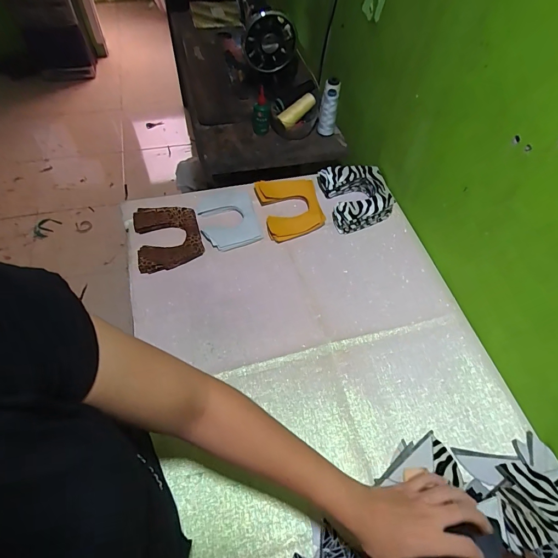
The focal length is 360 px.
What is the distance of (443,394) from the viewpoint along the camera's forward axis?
1.987ft

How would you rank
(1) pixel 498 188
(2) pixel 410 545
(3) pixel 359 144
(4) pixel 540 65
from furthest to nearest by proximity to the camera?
1. (3) pixel 359 144
2. (1) pixel 498 188
3. (4) pixel 540 65
4. (2) pixel 410 545

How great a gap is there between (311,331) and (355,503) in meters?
0.31

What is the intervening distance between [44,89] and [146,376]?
276.0 centimetres

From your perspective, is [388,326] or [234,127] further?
[234,127]

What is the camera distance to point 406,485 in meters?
0.42

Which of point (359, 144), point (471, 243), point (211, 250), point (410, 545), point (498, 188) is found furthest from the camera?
point (359, 144)

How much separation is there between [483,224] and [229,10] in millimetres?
1218

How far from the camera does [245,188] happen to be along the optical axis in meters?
0.84

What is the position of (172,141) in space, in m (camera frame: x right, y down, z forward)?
(-0.633, -0.819, 2.145)

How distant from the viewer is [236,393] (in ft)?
1.27

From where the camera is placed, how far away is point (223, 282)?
0.72 meters

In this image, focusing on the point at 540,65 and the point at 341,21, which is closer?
the point at 540,65

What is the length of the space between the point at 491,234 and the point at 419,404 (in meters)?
0.31

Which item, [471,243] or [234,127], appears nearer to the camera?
[471,243]

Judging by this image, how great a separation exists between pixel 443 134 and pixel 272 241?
0.39 m

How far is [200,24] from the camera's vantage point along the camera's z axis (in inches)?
52.16

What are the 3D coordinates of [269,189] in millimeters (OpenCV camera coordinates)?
(-21, -202, 820)

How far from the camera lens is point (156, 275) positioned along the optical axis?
712 millimetres

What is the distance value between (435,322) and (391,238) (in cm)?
20.8

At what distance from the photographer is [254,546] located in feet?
1.58

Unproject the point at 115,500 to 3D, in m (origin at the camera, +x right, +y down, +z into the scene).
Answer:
(-0.182, 0.248, 0.404)

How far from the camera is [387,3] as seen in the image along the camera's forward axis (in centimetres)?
81.0
